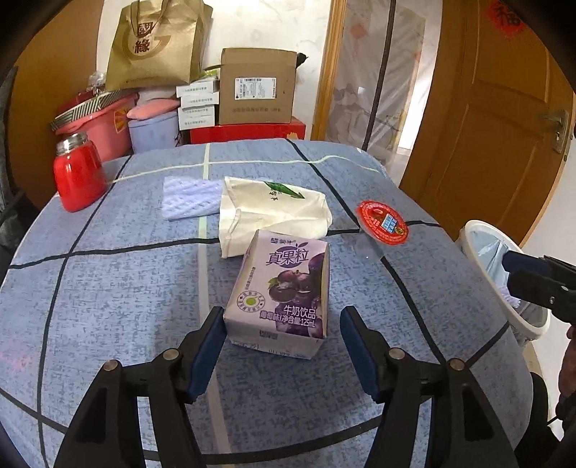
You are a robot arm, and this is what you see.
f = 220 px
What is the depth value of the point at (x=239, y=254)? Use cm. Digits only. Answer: 16.8
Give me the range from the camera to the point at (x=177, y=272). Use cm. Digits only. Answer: 15.7
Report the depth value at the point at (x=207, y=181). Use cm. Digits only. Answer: 18.5
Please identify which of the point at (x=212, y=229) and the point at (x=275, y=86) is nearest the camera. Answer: point at (x=212, y=229)
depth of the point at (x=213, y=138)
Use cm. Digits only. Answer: 63.0
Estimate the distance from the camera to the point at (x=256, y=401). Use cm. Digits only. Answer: 10.1
